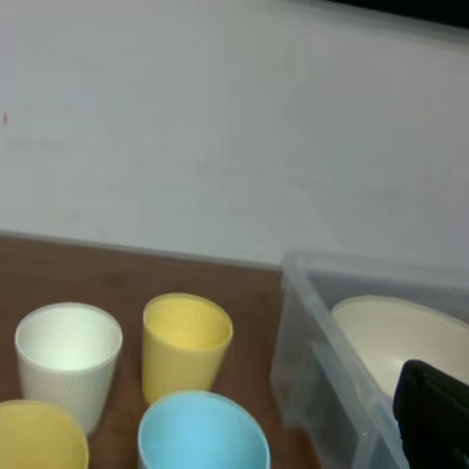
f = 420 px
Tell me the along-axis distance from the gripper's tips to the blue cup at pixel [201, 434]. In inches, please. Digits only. 4.9
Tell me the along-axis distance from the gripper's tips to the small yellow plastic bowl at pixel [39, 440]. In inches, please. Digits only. 4.0
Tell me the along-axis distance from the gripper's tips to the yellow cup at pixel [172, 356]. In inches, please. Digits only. 7.1
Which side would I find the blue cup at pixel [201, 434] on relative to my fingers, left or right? right
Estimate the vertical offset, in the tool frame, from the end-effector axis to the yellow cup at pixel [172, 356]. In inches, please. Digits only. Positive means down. 6.1
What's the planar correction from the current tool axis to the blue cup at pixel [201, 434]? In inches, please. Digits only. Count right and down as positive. [0.4, 6.8]
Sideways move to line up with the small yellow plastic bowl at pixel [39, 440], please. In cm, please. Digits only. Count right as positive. -8.7
